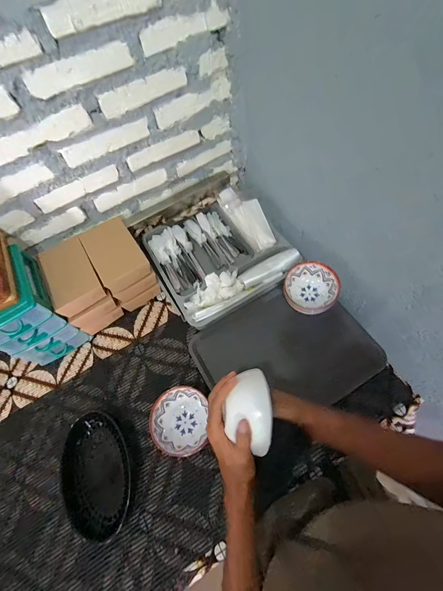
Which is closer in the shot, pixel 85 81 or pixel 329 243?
pixel 85 81

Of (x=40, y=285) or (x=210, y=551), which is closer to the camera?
(x=210, y=551)

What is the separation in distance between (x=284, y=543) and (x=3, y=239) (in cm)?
74.7

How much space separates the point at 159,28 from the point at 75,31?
0.145 meters

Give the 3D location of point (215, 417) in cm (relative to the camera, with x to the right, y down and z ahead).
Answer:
(-0.9, 17.4, 39.0)

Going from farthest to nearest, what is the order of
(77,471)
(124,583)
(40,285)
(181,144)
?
1. (181,144)
2. (40,285)
3. (77,471)
4. (124,583)

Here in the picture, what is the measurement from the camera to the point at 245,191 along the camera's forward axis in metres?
0.886

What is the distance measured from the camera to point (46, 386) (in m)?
0.654

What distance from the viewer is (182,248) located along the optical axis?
0.748m

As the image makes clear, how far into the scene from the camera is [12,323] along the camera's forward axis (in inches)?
21.14

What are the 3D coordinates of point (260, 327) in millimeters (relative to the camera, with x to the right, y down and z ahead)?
(92, 74, 642)

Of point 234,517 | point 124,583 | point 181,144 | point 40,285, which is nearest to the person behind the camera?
point 234,517

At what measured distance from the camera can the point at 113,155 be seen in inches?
24.40

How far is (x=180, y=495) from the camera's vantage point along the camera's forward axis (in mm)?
525

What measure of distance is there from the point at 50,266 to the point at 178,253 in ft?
0.993

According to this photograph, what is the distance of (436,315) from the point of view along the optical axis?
0.522 meters

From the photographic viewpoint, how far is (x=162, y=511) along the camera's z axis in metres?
0.514

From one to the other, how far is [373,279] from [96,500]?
2.407ft

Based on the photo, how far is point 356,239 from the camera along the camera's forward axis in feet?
2.045

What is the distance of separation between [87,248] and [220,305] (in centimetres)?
34.4

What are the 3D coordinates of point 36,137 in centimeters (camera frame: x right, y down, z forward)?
(-35.1, -30.1, 52.0)

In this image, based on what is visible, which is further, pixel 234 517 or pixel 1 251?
pixel 1 251

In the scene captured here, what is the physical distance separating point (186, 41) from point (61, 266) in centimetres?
52.5
